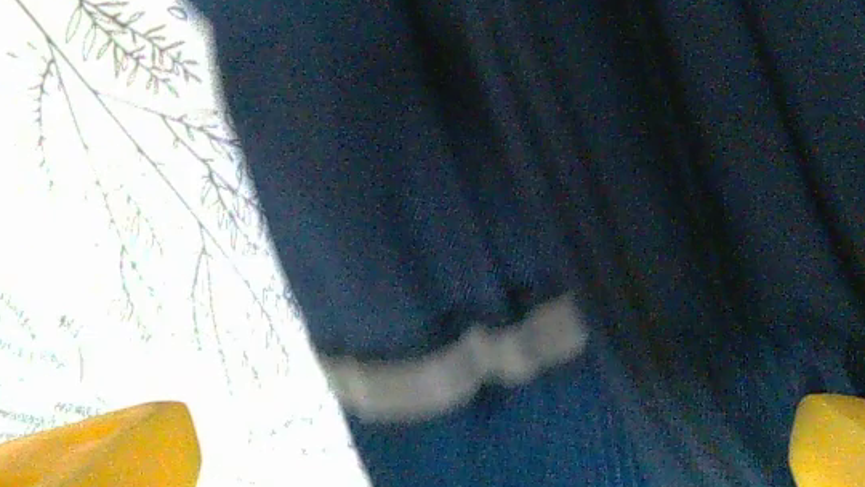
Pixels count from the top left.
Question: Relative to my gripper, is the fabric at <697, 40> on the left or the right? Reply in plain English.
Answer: Aligning the TCP with the fabric at <697, 40> requires a shift to the right.

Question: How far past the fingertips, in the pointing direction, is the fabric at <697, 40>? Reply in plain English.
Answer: The approach-axis offset between the TCP and the fabric at <697, 40> is 39 mm.

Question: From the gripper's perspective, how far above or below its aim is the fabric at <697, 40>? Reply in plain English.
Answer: The up/down offset of the fabric at <697, 40> from the tool axis, in the end effector's frame, is 49 mm up.

